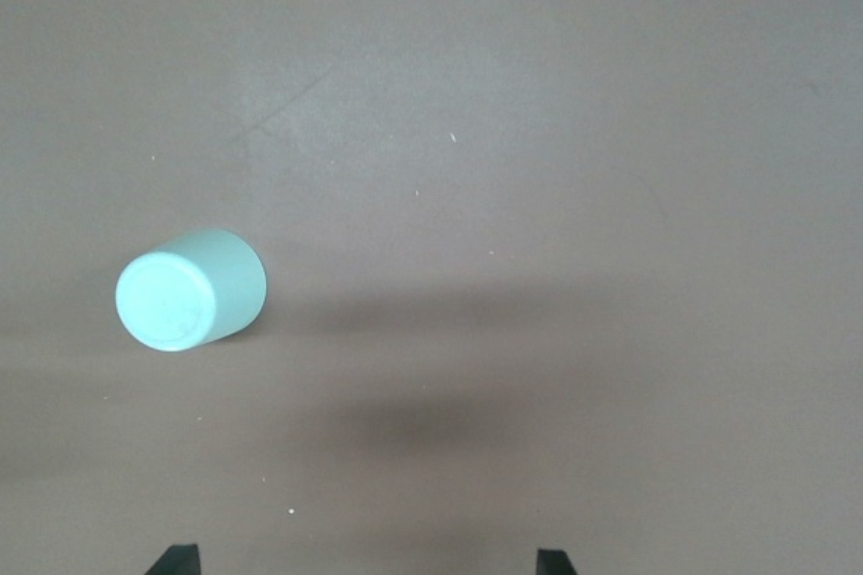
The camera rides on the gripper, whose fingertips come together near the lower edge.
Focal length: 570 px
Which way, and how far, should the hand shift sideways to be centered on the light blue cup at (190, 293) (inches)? left: 4 inches
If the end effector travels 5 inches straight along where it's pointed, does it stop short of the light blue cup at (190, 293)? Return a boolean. true
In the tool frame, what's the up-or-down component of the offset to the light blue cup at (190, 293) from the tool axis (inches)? up: 3 inches
